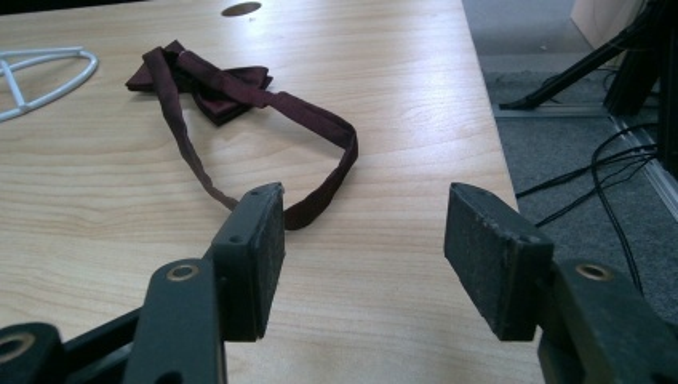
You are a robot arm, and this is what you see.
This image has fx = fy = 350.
closer to camera (the surface at (573, 172) vs the surface at (669, 252)) ... the surface at (669, 252)
the fabric seen at (216, 85) depth from viewpoint ... 0.241m
the surface at (213, 296) → the fabric seen at (216, 85) length ... 0.211m
depth of the surface at (234, 221) ... 0.081m
sensor-to-surface at (357, 264) distance ... 0.144m
